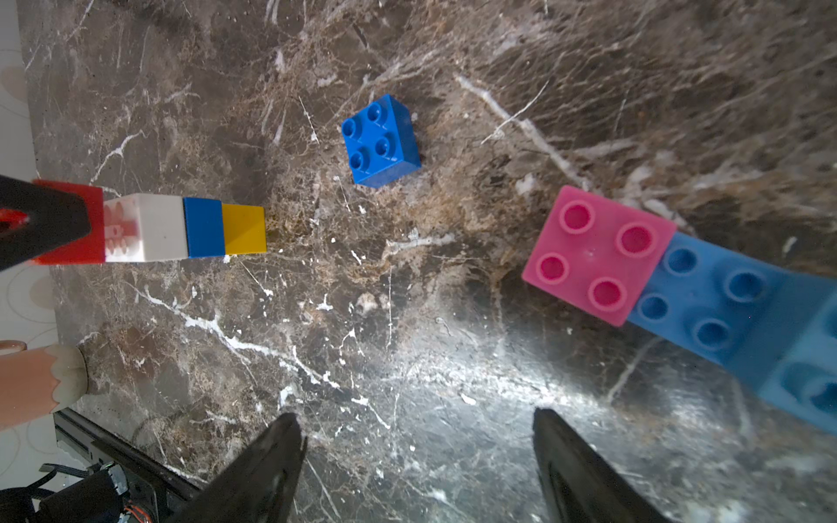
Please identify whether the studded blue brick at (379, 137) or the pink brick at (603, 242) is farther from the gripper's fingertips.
the studded blue brick
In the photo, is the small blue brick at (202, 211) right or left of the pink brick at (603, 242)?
left
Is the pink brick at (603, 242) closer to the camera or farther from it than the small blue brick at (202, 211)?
closer
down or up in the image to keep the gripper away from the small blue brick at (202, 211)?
down
